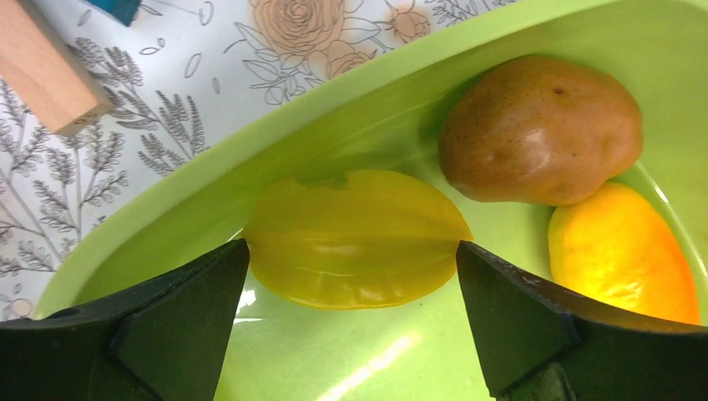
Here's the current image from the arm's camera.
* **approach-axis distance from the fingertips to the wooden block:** 0.053 meters
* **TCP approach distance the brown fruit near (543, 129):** 0.034 meters
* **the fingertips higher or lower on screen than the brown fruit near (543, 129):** lower
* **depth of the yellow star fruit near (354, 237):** 0.138 meters
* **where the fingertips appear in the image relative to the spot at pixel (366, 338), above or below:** above
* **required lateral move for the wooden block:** left
